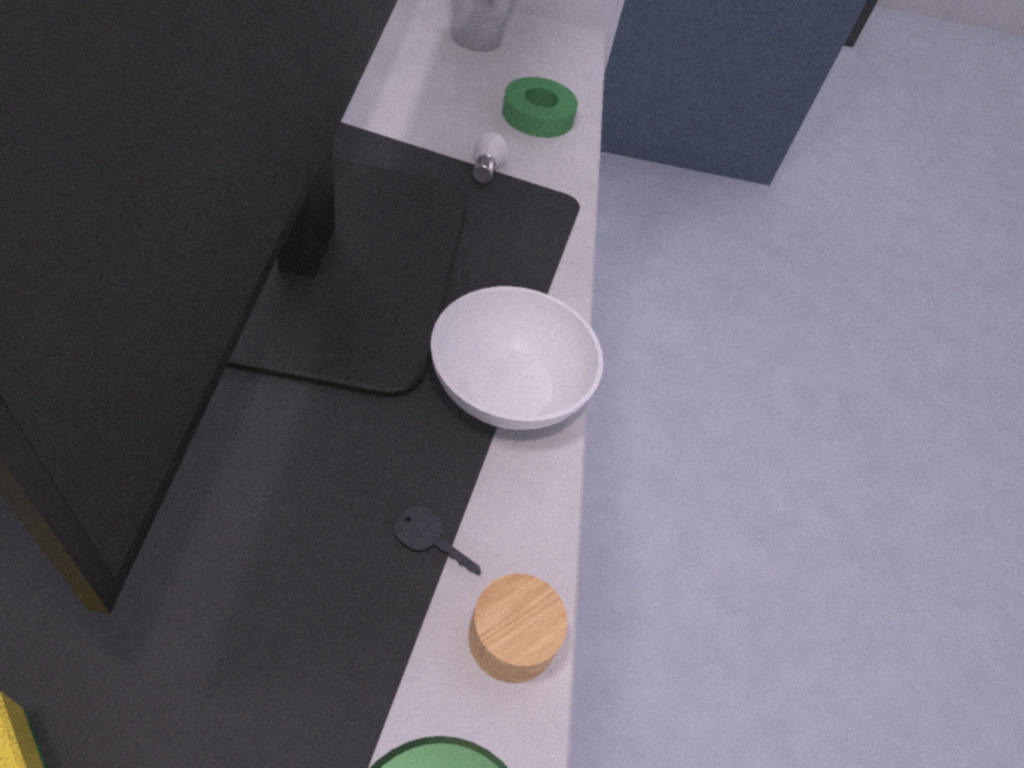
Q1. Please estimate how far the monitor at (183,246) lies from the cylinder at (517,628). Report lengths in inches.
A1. Somewhere around 9.3 in.

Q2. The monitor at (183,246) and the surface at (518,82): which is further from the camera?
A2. The surface at (518,82) is deeper.

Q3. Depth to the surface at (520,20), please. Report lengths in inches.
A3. 32.1 in or so.

